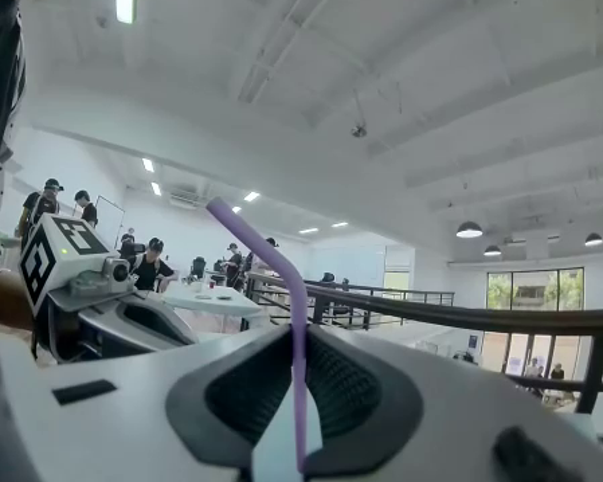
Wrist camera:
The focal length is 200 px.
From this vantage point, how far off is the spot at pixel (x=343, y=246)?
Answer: It's about 5.938 m away.
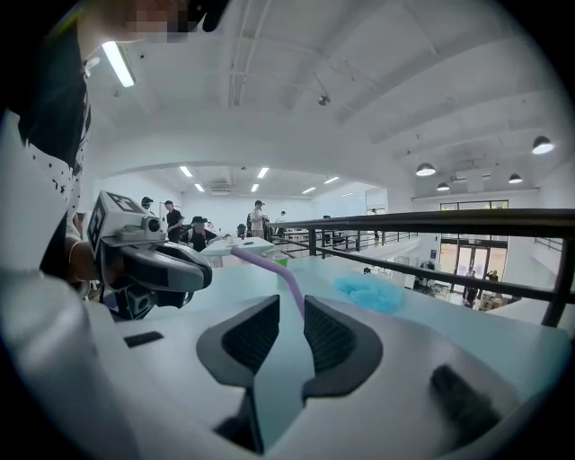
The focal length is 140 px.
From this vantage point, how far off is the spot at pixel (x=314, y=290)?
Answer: It's about 0.478 m away.
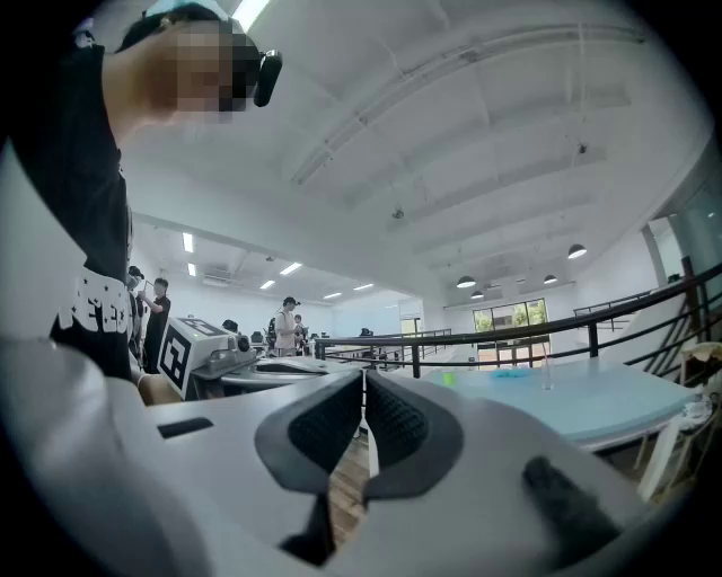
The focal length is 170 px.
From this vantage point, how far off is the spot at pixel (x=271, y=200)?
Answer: It's about 2.312 m away.
